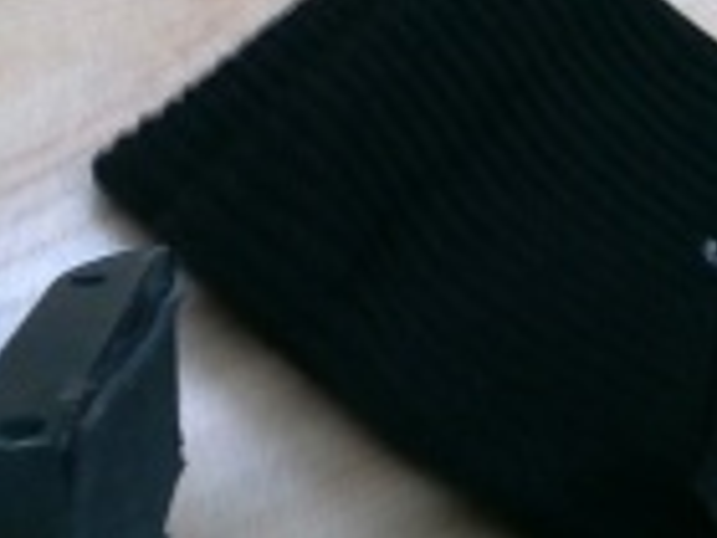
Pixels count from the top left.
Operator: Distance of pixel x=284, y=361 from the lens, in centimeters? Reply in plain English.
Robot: By my estimate, pixel x=284, y=361 is 12.7 cm from the camera.
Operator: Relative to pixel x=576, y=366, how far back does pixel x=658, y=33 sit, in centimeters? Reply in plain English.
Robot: Pixel x=658, y=33 is more remote from the camera than pixel x=576, y=366 by 3.4 cm.
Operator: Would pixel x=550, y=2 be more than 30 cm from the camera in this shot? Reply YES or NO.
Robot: NO
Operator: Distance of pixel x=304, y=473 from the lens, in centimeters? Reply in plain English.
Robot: By my estimate, pixel x=304, y=473 is 12.2 cm from the camera.
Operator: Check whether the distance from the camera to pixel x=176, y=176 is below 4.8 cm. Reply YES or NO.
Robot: NO
